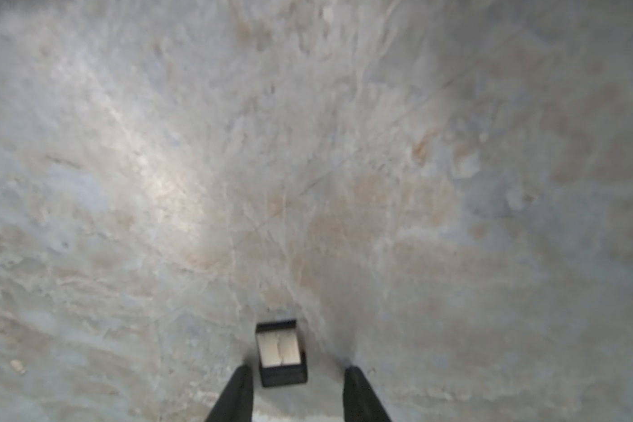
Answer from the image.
Q: As the gripper's camera sees it, which way, up or down, to aim at the wireless mouse receiver at x=280, y=353?
[A] down [B] up
A: [B] up
Q: What left-right shift would put the TCP in line with the wireless mouse receiver at x=280, y=353?
A: 0.7 centimetres left.
